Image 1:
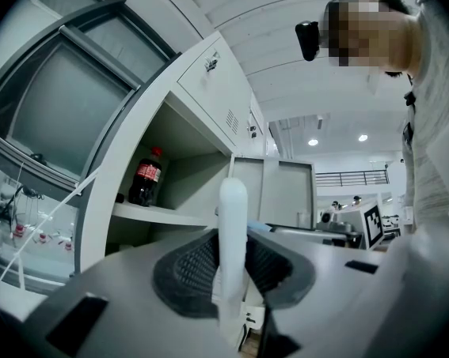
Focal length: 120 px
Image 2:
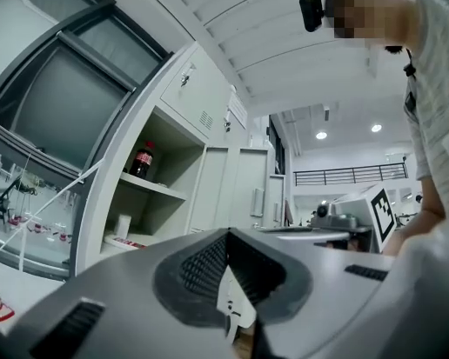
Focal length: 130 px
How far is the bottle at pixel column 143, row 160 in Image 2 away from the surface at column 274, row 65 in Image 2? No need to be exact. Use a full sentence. A string stretched from the bottle at pixel column 143, row 160 in Image 2 to the surface at column 274, row 65 in Image 2 would measure 185 centimeters.
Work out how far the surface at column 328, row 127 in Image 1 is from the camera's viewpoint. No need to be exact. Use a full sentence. The camera depth at the surface at column 328, row 127 in Image 1 is 353 centimeters.
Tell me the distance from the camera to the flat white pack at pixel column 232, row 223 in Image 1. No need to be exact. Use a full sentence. The distance between the lens and the flat white pack at pixel column 232, row 223 in Image 1 is 8 centimeters.
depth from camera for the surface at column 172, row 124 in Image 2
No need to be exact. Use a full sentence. The estimated depth of the surface at column 172, row 124 in Image 2 from the camera is 40 centimeters.
